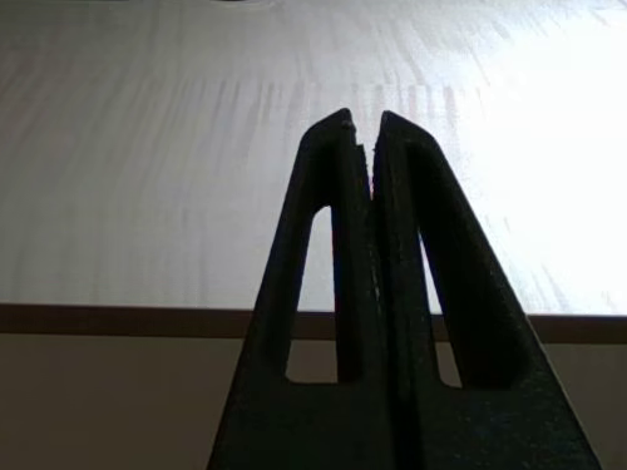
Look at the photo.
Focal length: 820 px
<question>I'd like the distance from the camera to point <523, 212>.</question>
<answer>Approximately 44.2 centimeters</answer>
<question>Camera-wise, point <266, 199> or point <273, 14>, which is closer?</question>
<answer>Point <266, 199></answer>
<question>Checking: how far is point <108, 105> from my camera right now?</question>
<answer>Approximately 50.0 centimeters</answer>
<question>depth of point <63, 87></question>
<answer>Approximately 51.6 centimeters</answer>
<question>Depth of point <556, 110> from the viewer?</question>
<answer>Approximately 52.0 centimeters</answer>
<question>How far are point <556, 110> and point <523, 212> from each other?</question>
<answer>Approximately 11.1 centimeters</answer>
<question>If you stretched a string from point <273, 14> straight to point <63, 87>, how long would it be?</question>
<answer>Approximately 17.5 centimeters</answer>
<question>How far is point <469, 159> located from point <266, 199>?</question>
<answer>Approximately 12.5 centimeters</answer>
